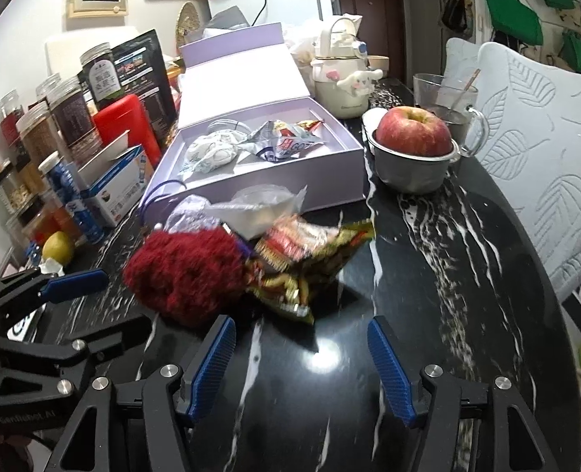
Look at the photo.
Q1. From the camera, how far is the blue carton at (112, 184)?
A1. 29.2 cm

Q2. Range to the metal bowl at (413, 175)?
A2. 21.9 cm

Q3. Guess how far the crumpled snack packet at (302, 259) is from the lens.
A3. 14.6 cm

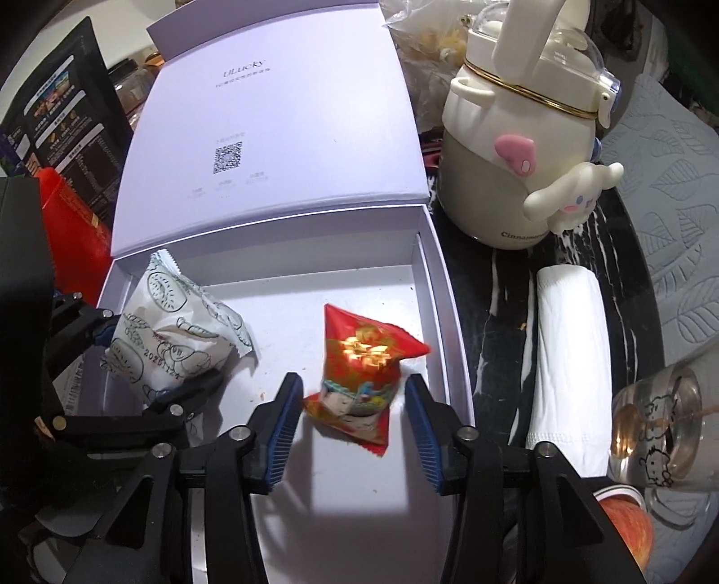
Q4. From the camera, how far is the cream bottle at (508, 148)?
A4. 10.0 cm

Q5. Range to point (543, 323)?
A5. 13.7 cm

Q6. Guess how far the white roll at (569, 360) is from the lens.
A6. 11.7 cm

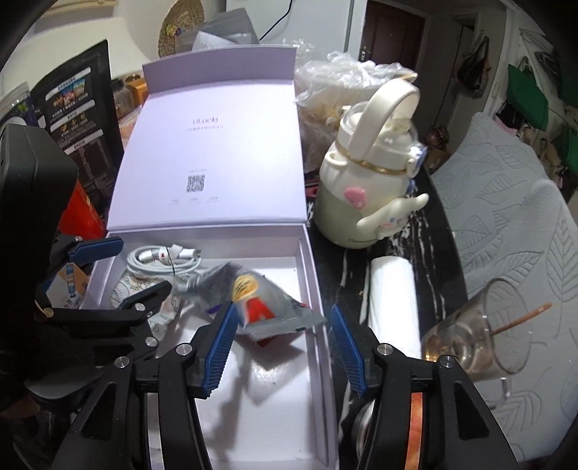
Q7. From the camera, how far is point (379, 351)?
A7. 7.7 cm

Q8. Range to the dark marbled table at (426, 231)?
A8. 30.2 cm

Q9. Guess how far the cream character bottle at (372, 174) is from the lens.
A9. 17.9 cm

